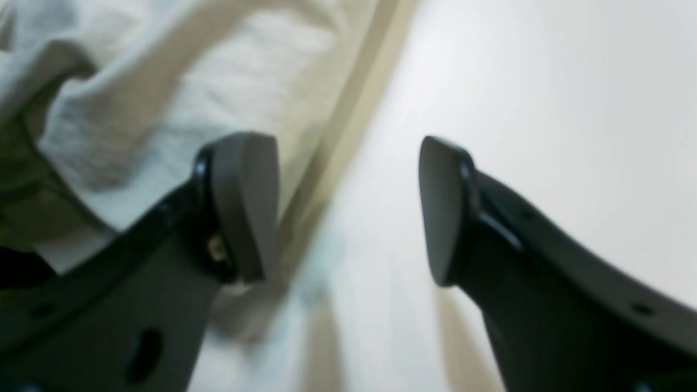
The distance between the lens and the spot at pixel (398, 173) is 0.167 m.
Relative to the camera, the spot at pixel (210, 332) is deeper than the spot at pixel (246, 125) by 0.045 m.
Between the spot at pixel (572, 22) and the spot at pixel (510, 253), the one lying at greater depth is the spot at pixel (572, 22).
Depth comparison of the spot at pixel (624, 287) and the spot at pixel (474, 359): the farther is the spot at pixel (474, 359).
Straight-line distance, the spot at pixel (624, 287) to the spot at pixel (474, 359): 0.109 m.
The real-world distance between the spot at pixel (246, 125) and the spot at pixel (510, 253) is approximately 0.095 m.
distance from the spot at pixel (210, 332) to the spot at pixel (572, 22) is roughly 0.226 m
